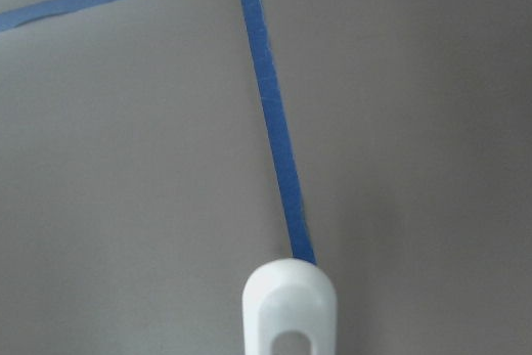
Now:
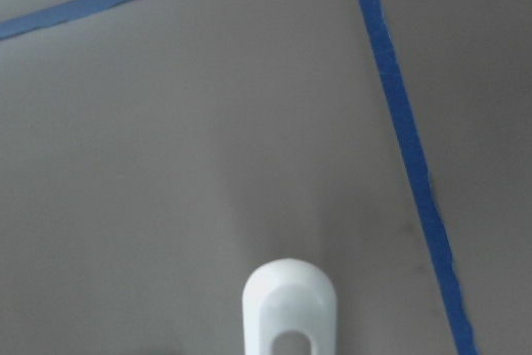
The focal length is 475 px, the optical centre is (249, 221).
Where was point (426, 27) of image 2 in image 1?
[308, 55]
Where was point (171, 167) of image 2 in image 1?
[61, 178]
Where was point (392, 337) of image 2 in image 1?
hidden
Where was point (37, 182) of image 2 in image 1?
out of view
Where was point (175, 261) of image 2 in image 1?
[58, 268]
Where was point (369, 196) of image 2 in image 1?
[244, 216]
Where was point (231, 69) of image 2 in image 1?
[123, 88]
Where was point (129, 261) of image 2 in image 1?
[16, 265]
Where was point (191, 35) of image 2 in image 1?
[89, 54]
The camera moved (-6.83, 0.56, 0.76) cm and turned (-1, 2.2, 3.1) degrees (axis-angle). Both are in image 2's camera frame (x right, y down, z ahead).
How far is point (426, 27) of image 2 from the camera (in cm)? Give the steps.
In image 1: (308, 55)
Lens distortion: small
Corrected for the turn = (308, 55) rotated by (1, -2.2, -3.1) degrees = (281, 44)
Disparity in x = 281 - 426 = -145 px
Pixels from centre = 281 - 249 = 32 px
Depth = (focal length × move right - pixels from centre × move ahead) / disparity = (475 × (-6.83) - 32 × 0.76) / (-145) = (-3244.25 - 24.32) / (-145) = -3268.57 / (-145) = 22.5 cm
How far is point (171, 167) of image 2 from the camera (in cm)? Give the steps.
In image 1: (61, 178)
Lens distortion: small
Corrected for the turn = (61, 178) rotated by (1, -2.2, -3.1) degrees = (37, 180)
Disparity in x = 37 - 171 = -134 px
Pixels from centre = 37 - 249 = -212 px
Depth = (focal length × move right - pixels from centre × move ahead) / disparity = (475 × (-6.83) - (-212) × 0.76) / (-134) = (-3244.25 - (-161.12)) / (-134) = -3083.13 / (-134) = 23.0 cm
